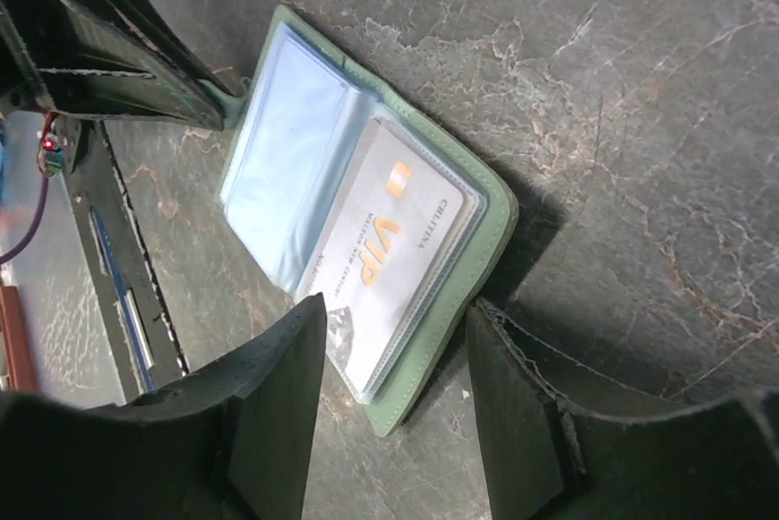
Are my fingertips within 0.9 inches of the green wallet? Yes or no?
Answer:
no
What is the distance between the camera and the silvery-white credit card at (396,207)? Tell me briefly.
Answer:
Approximately 6.4 inches.
